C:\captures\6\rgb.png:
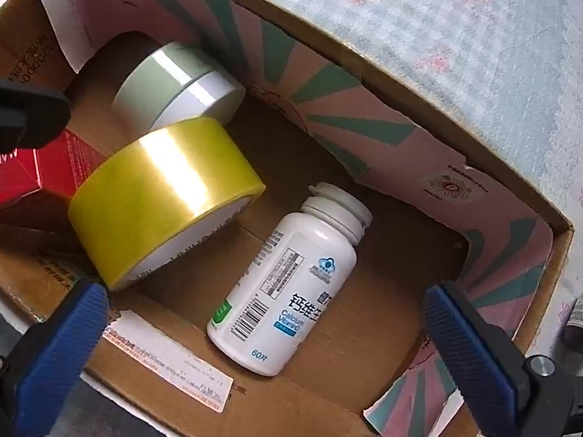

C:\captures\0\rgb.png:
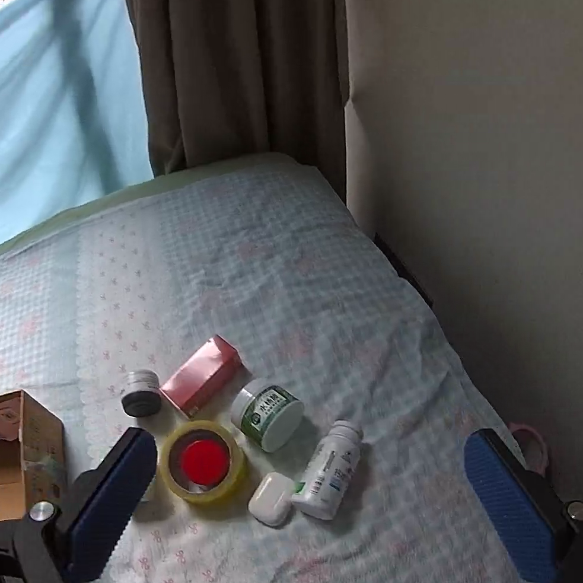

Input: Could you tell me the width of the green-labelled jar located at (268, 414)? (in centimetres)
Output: 7.8
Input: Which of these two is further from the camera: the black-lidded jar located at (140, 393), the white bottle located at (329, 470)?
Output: black-lidded jar
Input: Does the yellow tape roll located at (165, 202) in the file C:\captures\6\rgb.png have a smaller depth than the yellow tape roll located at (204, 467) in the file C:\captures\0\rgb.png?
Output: Yes
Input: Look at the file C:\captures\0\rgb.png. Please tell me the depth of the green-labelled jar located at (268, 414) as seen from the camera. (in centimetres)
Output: 37.3
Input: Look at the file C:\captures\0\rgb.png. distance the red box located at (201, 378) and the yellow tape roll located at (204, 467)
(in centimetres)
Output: 11.1
